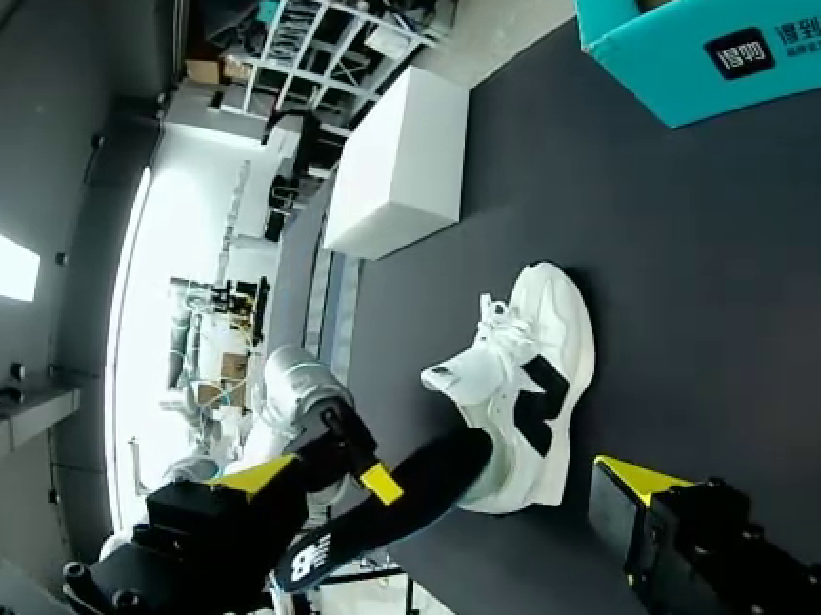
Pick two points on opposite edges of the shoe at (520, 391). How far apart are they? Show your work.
Physical size ≈ 15.2 cm
Edge pixels: (459, 410), (594, 369)
Size in pixels = √((594 - 459)² + (410 - 369)²) = 141 px
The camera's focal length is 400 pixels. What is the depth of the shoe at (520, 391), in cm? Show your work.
Distance from the camera = focal length × physical size / size in pixels = 400 × 15.2 / 141 = 43.1 cm
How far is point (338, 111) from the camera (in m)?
4.174
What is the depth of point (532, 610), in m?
0.414
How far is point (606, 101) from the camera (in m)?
0.441
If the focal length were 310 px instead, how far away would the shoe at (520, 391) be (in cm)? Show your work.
Distance from the camera = focal length × physical size / size in pixels = 310 × 15.2 / 141 = 33.4 cm
